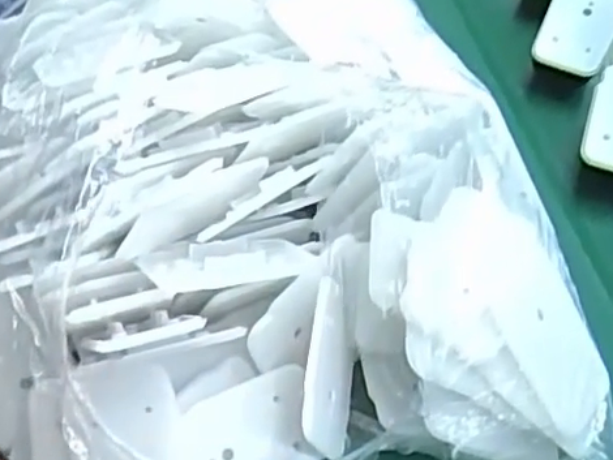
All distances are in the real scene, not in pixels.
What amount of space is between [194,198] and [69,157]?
0.058 metres

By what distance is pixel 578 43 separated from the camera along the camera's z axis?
1.572 feet

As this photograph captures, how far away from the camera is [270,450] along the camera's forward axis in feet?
1.030

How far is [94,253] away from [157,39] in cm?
11.9

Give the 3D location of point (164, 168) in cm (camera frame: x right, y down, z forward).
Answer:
(-5.8, -2.5, 31.9)

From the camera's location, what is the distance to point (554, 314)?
315 mm

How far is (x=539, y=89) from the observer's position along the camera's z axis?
49.9 centimetres

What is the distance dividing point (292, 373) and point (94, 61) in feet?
0.568

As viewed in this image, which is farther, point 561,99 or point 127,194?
point 561,99

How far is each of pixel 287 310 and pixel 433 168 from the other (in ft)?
0.286

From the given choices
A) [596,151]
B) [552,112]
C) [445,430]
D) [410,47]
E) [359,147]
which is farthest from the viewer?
[552,112]

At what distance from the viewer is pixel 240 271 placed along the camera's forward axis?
0.999 feet

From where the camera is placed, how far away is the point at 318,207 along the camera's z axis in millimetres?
341

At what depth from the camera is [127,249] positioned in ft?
0.994

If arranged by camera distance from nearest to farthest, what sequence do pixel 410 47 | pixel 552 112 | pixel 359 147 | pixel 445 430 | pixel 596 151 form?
pixel 445 430 → pixel 359 147 → pixel 410 47 → pixel 596 151 → pixel 552 112

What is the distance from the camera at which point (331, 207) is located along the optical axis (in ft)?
1.121

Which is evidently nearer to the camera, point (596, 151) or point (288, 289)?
point (288, 289)

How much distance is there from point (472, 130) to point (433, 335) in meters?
0.099

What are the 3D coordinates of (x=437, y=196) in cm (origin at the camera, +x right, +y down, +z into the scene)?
(5.4, -1.4, 33.0)

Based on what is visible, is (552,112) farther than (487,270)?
Yes

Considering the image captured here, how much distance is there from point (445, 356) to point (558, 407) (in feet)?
0.171

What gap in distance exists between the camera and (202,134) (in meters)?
0.327

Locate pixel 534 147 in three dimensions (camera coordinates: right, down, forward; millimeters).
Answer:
(133, -48, 470)
